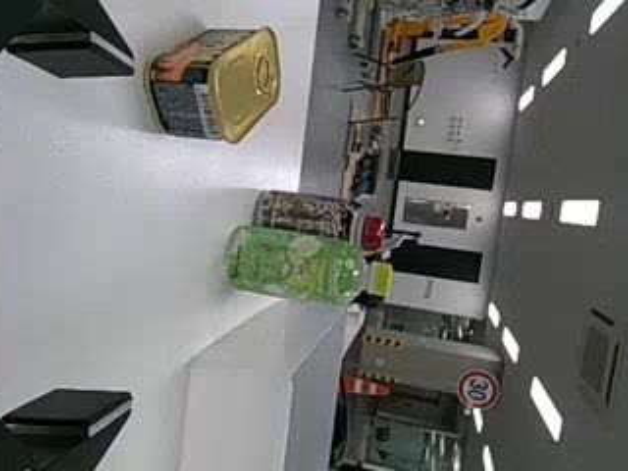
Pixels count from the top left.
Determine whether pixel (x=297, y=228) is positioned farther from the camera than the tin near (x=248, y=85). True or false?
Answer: True.
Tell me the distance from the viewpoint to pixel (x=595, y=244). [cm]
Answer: The camera is 415.8 cm from pixel (x=595, y=244).
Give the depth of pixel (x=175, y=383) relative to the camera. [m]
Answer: I'd say 0.342 m.
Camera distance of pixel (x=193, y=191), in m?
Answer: It's roughly 0.332 m from the lens.
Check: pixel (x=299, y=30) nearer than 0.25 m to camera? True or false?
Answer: False.
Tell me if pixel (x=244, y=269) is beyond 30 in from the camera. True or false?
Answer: False.
